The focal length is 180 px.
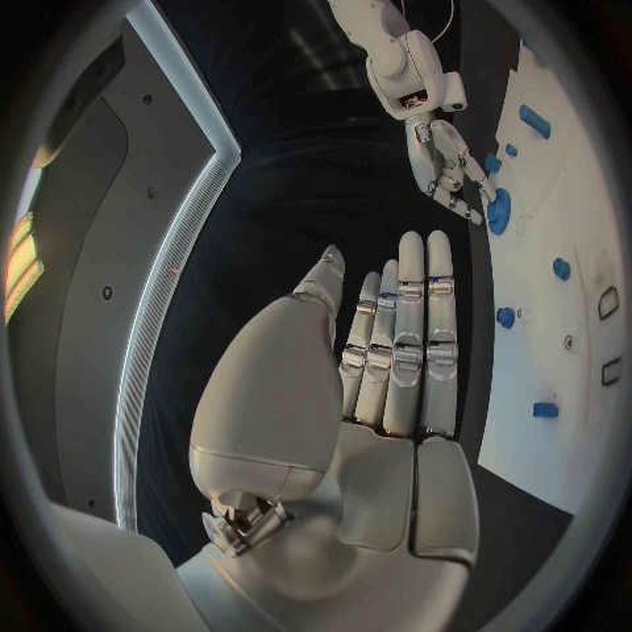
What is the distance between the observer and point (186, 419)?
64.8cm

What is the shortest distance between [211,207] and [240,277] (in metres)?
0.763

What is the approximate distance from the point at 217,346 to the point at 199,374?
0.494 feet

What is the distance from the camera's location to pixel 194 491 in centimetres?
53.7

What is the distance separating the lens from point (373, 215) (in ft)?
2.127

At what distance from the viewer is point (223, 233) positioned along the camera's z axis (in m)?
0.914

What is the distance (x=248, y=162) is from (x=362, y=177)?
95.1 centimetres

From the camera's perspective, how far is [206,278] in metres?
0.850

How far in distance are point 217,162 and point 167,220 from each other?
0.566 meters

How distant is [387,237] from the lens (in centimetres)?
60.3

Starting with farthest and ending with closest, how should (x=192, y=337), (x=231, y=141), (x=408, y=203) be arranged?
(x=231, y=141) → (x=192, y=337) → (x=408, y=203)

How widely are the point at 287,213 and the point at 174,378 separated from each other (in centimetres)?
89.1

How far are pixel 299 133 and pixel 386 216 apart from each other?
926mm

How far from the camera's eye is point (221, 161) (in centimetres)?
113.4

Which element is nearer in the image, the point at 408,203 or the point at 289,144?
the point at 408,203

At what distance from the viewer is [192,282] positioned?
0.885 m

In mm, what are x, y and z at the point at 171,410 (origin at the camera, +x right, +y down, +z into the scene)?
(-755, 379, 685)

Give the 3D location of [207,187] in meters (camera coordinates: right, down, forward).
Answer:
(-0.854, -0.804, 1.074)

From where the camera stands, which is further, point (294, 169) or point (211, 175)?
point (211, 175)

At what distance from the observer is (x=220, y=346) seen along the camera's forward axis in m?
0.694

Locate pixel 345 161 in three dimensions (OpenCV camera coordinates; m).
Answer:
(0.141, -0.654, 0.788)

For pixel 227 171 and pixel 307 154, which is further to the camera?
pixel 227 171

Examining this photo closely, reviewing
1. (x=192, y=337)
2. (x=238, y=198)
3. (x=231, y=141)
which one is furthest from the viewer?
(x=231, y=141)
